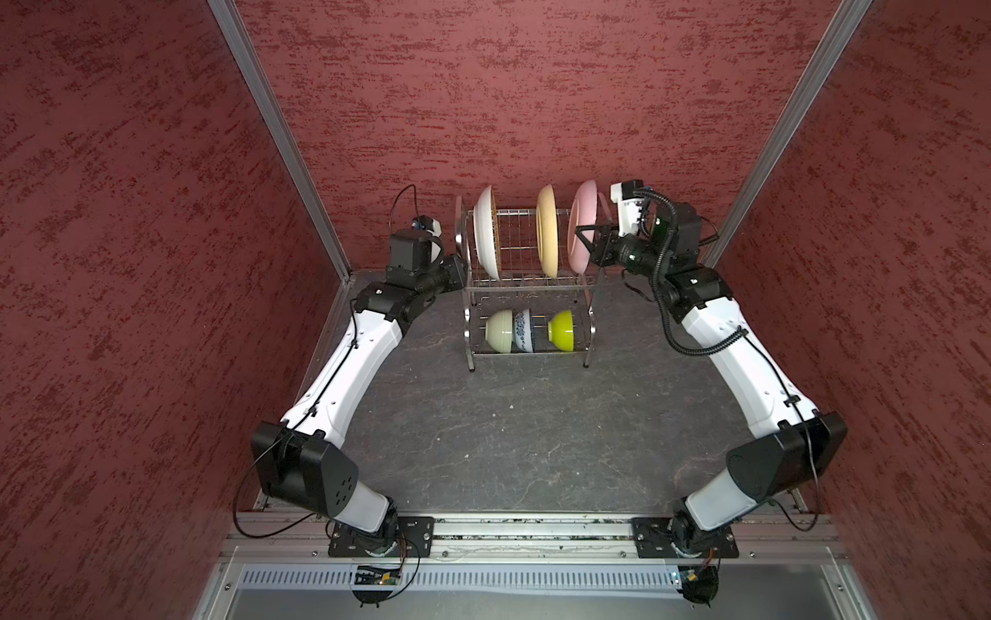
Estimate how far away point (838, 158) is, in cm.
76.4
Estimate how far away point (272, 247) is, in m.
0.900
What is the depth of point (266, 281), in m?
0.863
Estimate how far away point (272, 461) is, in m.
0.418
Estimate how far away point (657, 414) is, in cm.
93.0
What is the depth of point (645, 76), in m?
0.806
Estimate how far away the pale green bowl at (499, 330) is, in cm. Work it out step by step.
Edges: (499, 310), (499, 351)
Real span ≈ 10.1 cm
Span in pixels = 351 - 310 = 41 px
Focal length ≈ 370 px
Distance = focal length * real span / span in pixels = 370 * 10.1 / 41 = 91.1 cm
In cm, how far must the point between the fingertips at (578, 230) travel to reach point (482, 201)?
19.7
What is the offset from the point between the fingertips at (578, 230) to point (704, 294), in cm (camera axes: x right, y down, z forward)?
14.0, 13.1, -20.1
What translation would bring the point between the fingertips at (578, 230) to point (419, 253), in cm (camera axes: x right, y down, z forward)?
-27.7, 6.4, -13.9
